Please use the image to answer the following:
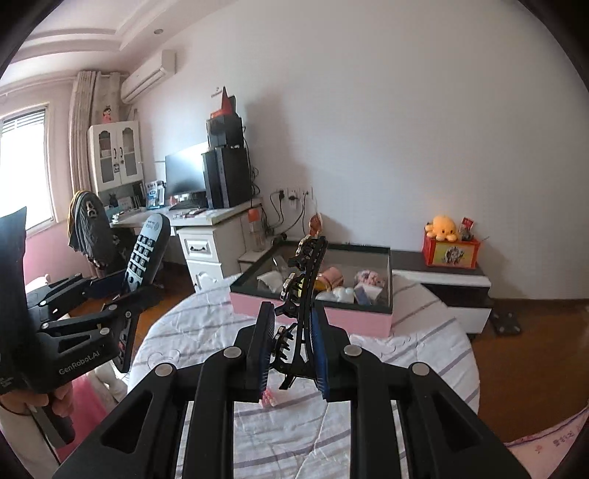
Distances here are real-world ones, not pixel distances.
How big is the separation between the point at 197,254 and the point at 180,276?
3.521 feet

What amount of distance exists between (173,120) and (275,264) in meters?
1.937

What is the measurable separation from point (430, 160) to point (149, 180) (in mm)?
2518

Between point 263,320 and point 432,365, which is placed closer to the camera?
point 263,320

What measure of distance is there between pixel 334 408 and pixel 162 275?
2.424 m

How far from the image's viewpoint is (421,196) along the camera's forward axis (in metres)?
1.172

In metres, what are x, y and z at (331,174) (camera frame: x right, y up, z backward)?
(0.256, 0.485, -1.341)

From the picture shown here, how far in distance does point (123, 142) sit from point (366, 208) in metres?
2.397

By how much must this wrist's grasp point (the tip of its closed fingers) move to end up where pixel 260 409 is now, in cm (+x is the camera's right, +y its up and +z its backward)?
(-3.7, -15.2, -9.5)

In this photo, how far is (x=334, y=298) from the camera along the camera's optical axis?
0.360 meters

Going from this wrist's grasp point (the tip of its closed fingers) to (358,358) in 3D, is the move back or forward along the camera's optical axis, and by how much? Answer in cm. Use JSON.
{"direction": "back", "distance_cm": 6.0}

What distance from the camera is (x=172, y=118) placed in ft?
5.313

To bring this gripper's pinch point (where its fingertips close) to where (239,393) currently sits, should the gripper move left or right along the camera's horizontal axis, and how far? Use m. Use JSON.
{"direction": "left", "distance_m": 0.018}

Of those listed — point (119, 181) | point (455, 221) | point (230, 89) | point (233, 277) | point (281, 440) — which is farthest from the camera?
point (119, 181)

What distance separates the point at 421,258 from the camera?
1191mm

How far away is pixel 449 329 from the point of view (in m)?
0.292

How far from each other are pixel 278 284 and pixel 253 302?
0.200 ft

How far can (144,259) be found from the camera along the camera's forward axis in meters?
0.161

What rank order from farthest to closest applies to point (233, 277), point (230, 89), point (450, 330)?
point (230, 89)
point (233, 277)
point (450, 330)

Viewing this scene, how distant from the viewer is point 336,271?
0.435m

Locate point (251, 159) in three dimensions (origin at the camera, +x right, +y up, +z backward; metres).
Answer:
(-0.268, 0.656, -1.494)

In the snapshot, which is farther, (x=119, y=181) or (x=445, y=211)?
(x=119, y=181)

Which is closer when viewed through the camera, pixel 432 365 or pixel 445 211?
pixel 432 365

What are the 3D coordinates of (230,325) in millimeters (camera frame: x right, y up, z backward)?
(-105, -130, -378)

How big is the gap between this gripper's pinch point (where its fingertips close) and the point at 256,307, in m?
0.273

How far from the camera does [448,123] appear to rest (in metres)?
0.932

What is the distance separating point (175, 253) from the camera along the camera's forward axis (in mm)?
2234
